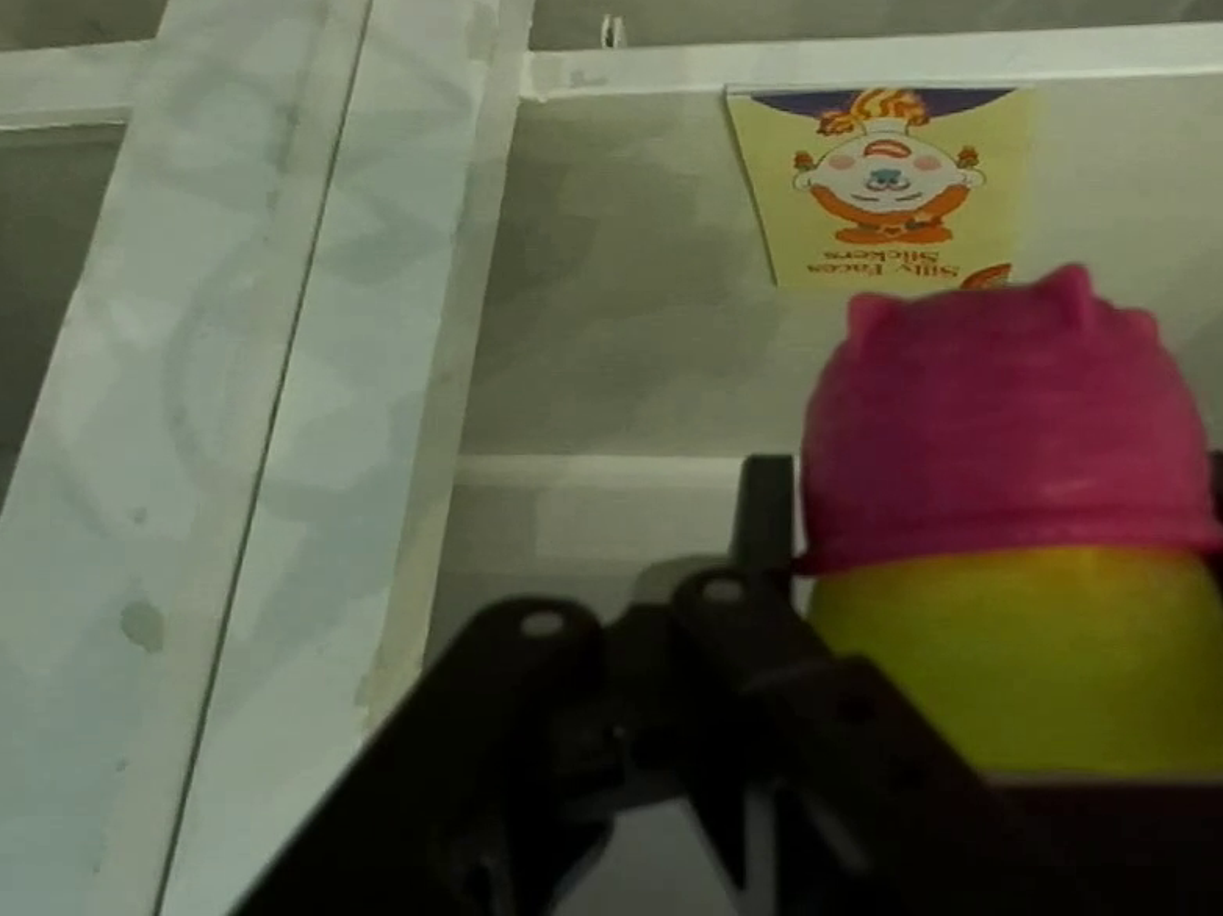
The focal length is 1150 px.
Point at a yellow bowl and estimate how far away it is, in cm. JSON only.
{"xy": [1045, 657], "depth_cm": 12.7}
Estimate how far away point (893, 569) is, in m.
0.137
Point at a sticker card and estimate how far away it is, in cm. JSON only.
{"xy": [884, 180], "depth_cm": 43.1}
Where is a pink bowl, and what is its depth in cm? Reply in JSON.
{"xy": [1009, 430], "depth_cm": 14.0}
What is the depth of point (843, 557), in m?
0.140
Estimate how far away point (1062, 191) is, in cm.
43.5
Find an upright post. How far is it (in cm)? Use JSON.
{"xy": [401, 180], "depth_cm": 35.1}
